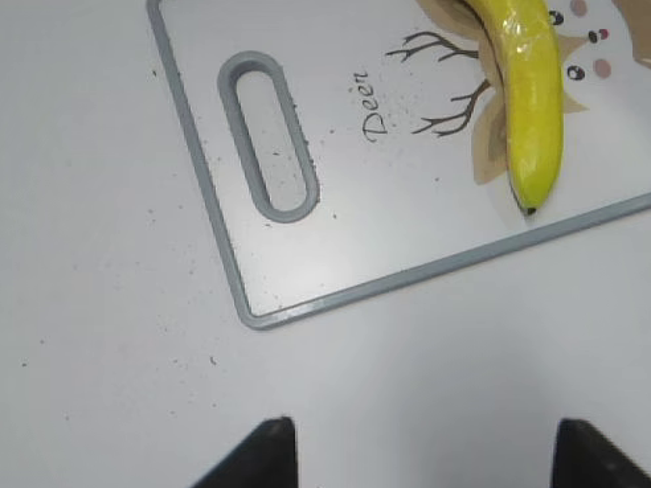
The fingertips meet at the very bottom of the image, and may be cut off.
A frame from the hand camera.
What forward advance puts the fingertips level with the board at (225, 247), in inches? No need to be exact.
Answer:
10 inches
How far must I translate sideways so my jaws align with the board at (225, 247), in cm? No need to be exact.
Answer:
11 centimetres to the left
